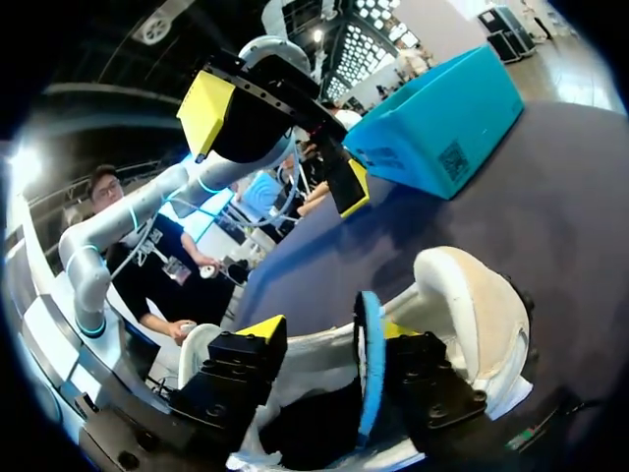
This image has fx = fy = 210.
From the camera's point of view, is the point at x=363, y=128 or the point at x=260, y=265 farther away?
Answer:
the point at x=260, y=265
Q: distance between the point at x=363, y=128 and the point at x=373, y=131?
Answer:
around 3.6 cm
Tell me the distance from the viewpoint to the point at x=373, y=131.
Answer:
around 28.2 cm
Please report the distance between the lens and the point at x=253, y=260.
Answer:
around 420.6 cm
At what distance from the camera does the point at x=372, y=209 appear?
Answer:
around 41.6 cm
